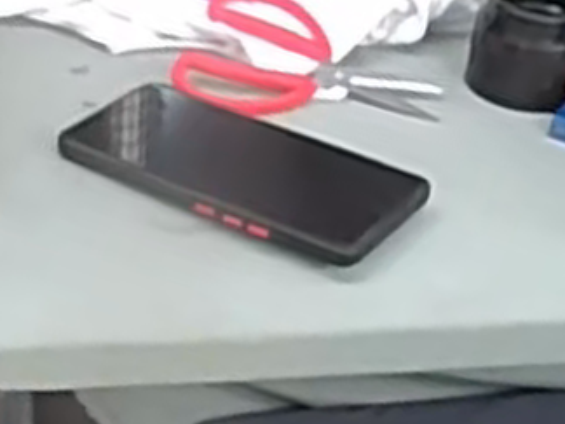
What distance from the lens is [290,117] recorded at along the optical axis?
0.661m

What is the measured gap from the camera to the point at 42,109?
66.2cm

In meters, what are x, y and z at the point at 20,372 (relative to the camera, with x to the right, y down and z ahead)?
(-0.103, 0.063, 0.532)

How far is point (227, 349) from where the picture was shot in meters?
0.540

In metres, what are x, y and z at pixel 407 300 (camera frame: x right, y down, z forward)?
(0.052, 0.037, 0.561)

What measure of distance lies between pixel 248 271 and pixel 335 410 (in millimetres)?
243

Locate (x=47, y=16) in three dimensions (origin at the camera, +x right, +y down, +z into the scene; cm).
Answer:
(-12.7, -10.6, 73.1)

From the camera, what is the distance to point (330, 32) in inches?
29.00

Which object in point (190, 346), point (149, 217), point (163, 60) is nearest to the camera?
point (190, 346)

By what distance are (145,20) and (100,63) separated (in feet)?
0.128

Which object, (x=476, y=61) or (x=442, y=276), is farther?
(x=476, y=61)

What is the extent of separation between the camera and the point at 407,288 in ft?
1.861

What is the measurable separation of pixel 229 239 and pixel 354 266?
55mm

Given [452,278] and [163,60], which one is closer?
[452,278]

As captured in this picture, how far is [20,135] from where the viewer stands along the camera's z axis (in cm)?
64.1

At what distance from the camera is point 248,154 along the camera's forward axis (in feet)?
2.046

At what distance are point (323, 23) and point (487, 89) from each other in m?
0.096

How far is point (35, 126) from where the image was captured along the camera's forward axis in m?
0.649

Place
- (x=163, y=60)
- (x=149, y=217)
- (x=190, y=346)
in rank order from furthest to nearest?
(x=163, y=60) > (x=149, y=217) > (x=190, y=346)

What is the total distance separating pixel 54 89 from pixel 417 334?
237 millimetres

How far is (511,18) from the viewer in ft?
2.322

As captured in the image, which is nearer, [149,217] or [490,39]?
[149,217]

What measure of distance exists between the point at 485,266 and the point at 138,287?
0.149 m
